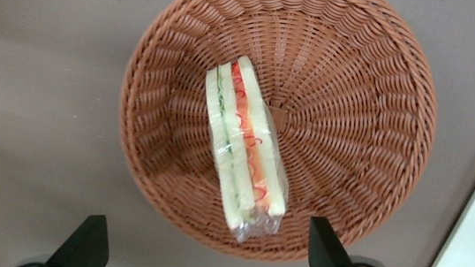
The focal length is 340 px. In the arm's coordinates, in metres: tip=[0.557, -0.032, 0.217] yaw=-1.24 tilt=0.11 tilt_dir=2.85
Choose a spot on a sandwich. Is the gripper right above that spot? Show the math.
Sandwich: at (246, 147)
Going straight down, the gripper lands at: (230, 134)
Offset right in the image ≈ 0.014 m
Offset up in the image ≈ -0.008 m
Image right, in the arm's axes = (cos(yaw), sin(yaw)) = (cos(-1.24), sin(-1.24)) = (0.325, -0.946)
Image up, in the arm's axes = (-sin(yaw), cos(yaw)) = (0.946, 0.325)
Move = offset right · image right + offset up · image up = 0.014 · (0.325, -0.946) + (-0.008) · (0.946, 0.325) = (-0.003, -0.016) m
New position = tip + move = (0.557, -0.032) + (-0.003, -0.016) = (0.554, -0.048) m
Distance to move = √((-0.003)² + (-0.016)²) = 0.016 m
Lined up (within 0.02 m)? 0.016 < 0.02, so yes
